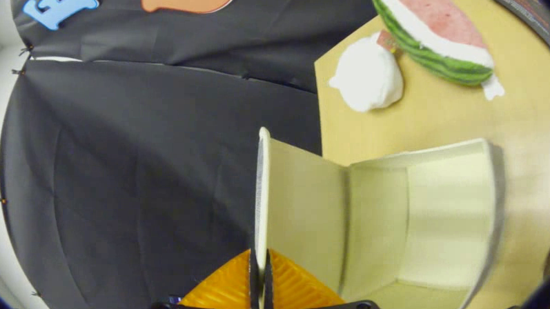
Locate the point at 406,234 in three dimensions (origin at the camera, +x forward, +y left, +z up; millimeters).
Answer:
(336, -247, -170)

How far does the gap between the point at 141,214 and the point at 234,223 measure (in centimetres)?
40.9

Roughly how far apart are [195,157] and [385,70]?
0.75m

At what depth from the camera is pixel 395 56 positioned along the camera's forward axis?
0.41 meters

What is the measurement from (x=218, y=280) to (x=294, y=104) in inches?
36.88

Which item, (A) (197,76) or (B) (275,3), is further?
(A) (197,76)

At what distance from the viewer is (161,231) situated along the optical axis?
2.633 ft

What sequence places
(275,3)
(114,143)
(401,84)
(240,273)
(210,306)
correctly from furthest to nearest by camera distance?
(114,143) → (275,3) → (401,84) → (240,273) → (210,306)

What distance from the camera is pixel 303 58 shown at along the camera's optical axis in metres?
0.78

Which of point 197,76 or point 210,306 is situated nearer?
point 210,306

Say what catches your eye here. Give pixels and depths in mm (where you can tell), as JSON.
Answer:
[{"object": "white shoe", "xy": [369, 76], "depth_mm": 365}, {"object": "watermelon slice", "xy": [430, 27], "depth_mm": 204}, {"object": "dark card", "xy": [524, 3]}, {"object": "tan table", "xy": [531, 106]}, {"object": "box", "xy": [420, 224], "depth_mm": 316}]

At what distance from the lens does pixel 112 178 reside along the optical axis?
73.1cm

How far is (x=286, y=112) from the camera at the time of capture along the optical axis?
95.6 cm

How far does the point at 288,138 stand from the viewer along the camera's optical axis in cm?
97.0

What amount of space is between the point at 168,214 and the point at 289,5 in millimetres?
975

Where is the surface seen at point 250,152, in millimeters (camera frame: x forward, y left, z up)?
(921, 100, 8)

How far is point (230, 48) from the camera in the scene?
2.389 ft

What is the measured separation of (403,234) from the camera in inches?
13.04
